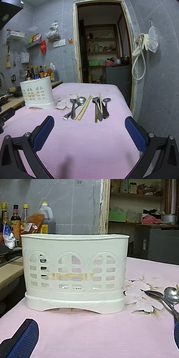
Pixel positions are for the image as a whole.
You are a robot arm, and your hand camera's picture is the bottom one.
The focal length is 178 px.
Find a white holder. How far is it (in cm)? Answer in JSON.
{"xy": [75, 273], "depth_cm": 27.7}
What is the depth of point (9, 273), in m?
0.463
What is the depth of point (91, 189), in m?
0.942
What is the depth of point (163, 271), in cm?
56.4
